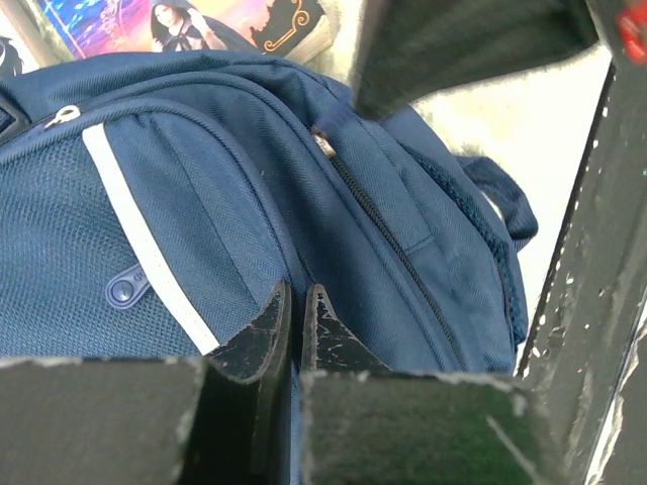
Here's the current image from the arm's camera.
Depth estimate for the spot at pixel (348, 93), please. (in millimetres) Roughly is fine. Return JSON.
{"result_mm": 189}

Check whether the distance from the camera to the spot at pixel (29, 134) is below 99 millimetres. Return JSON.
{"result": false}

Need depth of the spot at pixel (611, 111) from the camera. (in millimetres) Roughly is fine. Return JSON.
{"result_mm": 252}

Please give distance of the spot at pixel (611, 111) from the spot at pixel (29, 134). (in millimetres) Roughly is fine. Return JSON.
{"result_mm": 320}

How far is the spot at pixel (348, 93) to the spot at pixel (369, 263), in millimetres? Roughly is fine. Return JSON.
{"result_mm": 84}

Which one is closer up, the spot at pixel (369, 263) or the spot at pixel (516, 223)? Return JSON.
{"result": "spot at pixel (369, 263)"}

Estimate the camera's range to the spot at pixel (478, 66). (in millimetres) Roughly is fine. Return JSON.
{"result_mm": 128}

